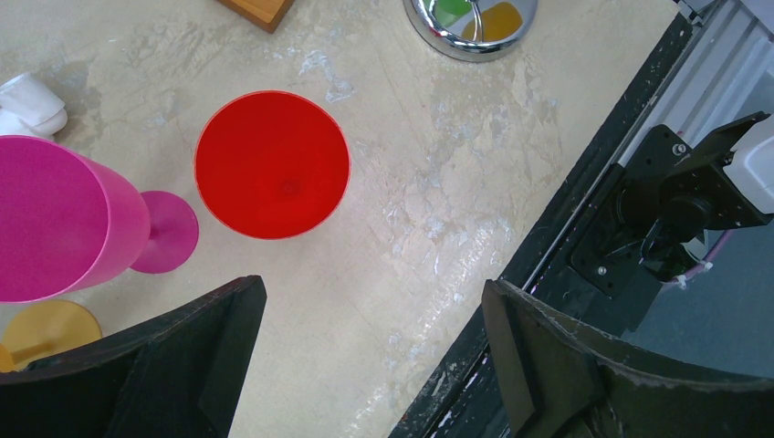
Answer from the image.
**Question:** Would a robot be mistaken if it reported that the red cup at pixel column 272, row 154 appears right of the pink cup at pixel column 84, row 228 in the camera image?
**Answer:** no

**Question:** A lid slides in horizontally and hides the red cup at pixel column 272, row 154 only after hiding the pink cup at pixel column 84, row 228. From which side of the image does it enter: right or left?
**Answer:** left

